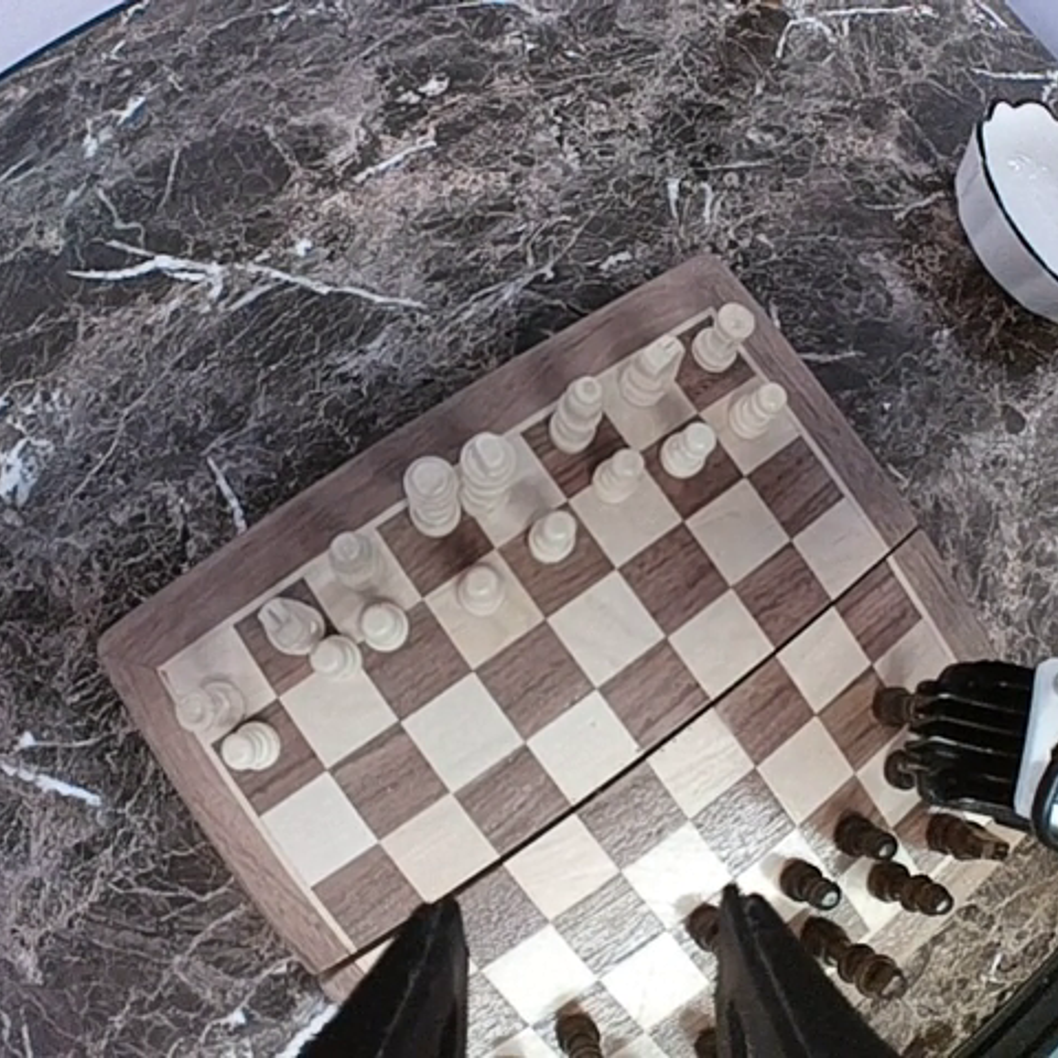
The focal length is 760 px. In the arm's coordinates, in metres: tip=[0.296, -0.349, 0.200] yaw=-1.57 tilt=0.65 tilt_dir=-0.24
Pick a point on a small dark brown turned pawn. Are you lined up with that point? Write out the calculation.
Small dark brown turned pawn: pixel (893, 882)
Where the gripper would land if it went straight down: (505, 788)
Gap right in the picture ≈ 0.143 m
Gap up in the picture ≈ -0.045 m
Picture right, in the arm's axes = (cos(yaw), sin(yaw)) = (cos(-1.57), sin(-1.57)) = (0.001, -1.000)
Picture up, in the arm's axes = (-sin(yaw), cos(yaw)) = (1.000, 0.001)
Move = gap right * picture right + gap up * picture up = 0.143 * (0.001, -1.000) + (-0.045) * (1.000, 0.001) = (-0.045, -0.143) m
New position = tip + move = (0.296, -0.349) + (-0.045, -0.143) = (0.251, -0.492) m
Length of the move = sqrt((-0.045)^2 + (-0.143)^2) = 0.150 m
Lined up (within 0.02 m)? 0.150 >= 0.02, so no
